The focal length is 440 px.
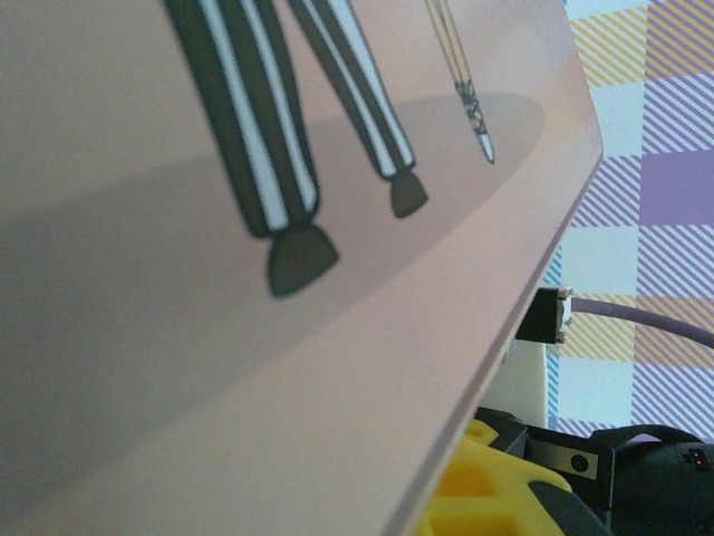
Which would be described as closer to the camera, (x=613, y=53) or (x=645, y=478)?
(x=645, y=478)

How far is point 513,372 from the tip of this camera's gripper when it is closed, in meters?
0.11

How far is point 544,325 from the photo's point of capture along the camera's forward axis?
0.18 meters

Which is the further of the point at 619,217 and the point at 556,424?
the point at 556,424

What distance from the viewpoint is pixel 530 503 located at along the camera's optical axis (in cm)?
5.7

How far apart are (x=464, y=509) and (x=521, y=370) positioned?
132 millimetres

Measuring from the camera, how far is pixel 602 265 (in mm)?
561

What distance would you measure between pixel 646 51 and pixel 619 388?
41.9 cm

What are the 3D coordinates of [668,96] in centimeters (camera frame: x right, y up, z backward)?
(38.0, 20.6, -51.7)

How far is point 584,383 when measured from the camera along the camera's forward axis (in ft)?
1.91

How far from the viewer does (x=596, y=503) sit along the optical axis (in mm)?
159

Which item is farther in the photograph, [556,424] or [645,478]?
[556,424]

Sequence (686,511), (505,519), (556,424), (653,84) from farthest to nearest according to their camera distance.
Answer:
1. (556,424)
2. (653,84)
3. (686,511)
4. (505,519)

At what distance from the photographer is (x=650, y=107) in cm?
52.5

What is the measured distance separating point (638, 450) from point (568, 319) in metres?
0.07

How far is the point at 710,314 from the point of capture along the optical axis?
1.705 feet

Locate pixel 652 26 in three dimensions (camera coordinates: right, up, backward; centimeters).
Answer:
(35.9, 29.0, -51.7)

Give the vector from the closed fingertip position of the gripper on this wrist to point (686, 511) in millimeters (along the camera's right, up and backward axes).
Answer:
(147, -71, -98)

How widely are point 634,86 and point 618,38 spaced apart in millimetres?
62

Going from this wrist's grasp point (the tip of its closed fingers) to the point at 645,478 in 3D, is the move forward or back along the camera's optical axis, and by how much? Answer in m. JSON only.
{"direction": "forward", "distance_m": 0.108}

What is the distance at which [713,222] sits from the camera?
511 millimetres

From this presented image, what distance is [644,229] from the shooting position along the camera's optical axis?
1.769 feet

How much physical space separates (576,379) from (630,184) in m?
0.26

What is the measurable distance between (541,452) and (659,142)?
1.693ft

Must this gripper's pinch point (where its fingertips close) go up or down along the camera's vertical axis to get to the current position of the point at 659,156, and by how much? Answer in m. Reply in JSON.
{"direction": "up", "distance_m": 0.172}

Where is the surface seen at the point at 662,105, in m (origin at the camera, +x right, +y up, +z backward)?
(0.374, 0.197, -0.520)

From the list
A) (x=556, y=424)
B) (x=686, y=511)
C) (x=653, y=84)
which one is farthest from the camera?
(x=556, y=424)
